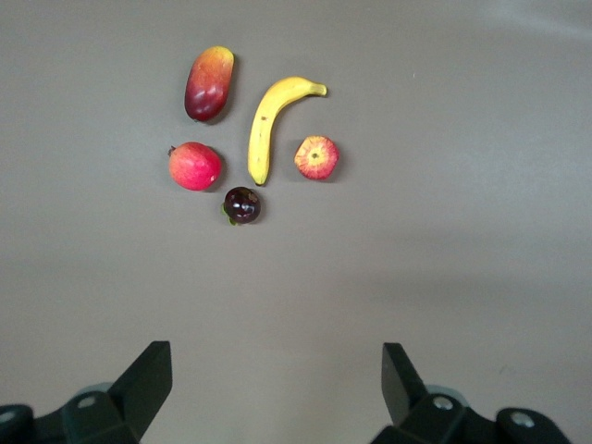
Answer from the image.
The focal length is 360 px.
Question: For a two-finger grasp, how wide is the apple located at (x=317, y=154) in centimeters? A rough figure will do.
Answer: 6 centimeters

Question: Looking at this photo, what's the depth of the banana in centimeters? A rough figure will do.
Answer: 56 centimeters

